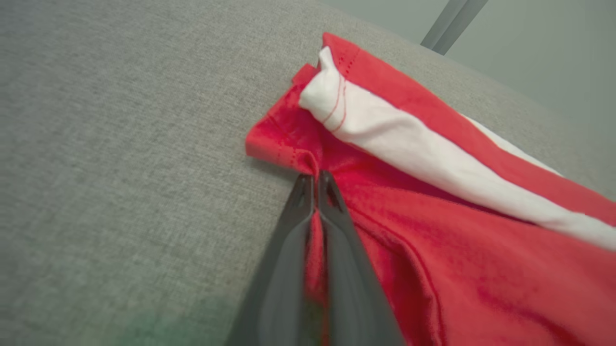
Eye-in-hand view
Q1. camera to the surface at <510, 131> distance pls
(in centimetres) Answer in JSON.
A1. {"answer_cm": 16.4}

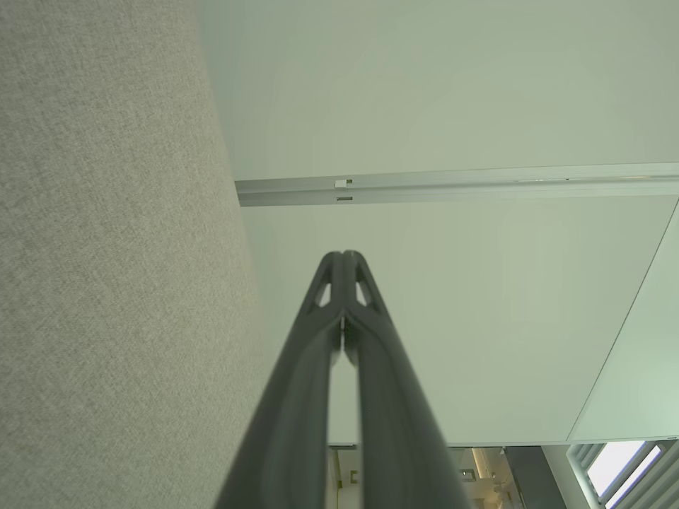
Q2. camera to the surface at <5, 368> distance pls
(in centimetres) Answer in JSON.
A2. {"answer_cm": 12.8}

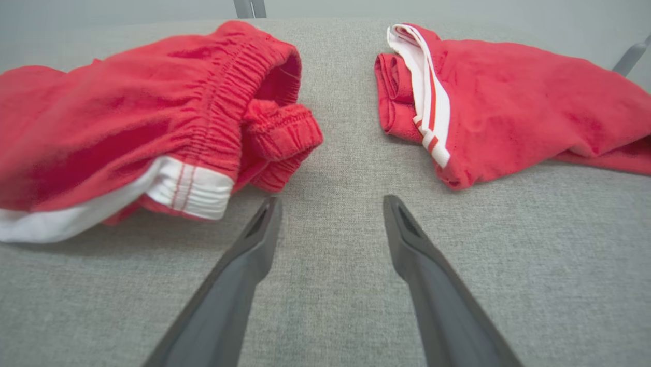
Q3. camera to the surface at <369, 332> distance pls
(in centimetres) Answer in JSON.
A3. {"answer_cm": 11.4}

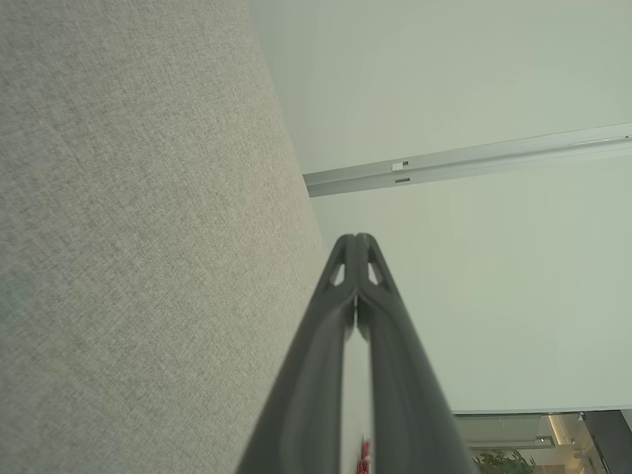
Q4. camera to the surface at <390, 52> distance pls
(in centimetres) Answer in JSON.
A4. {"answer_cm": 55.2}

